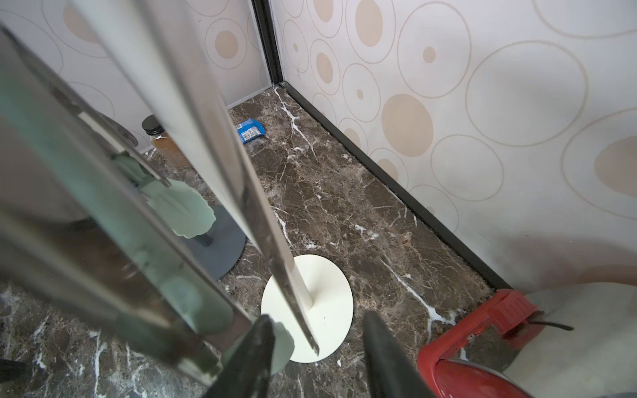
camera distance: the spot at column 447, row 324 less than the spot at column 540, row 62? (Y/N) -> N
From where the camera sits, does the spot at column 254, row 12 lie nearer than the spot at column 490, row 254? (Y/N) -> N
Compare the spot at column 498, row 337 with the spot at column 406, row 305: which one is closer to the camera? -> The spot at column 498, row 337.
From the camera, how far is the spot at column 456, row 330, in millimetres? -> The spot at column 456, row 330 sits about 287 millimetres away.
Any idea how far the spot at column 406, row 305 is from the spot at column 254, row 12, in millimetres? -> About 662 millimetres.
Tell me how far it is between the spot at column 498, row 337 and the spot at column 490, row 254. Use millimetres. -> 184 millimetres or so.
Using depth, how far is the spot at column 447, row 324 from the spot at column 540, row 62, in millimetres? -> Best guess: 308 millimetres.
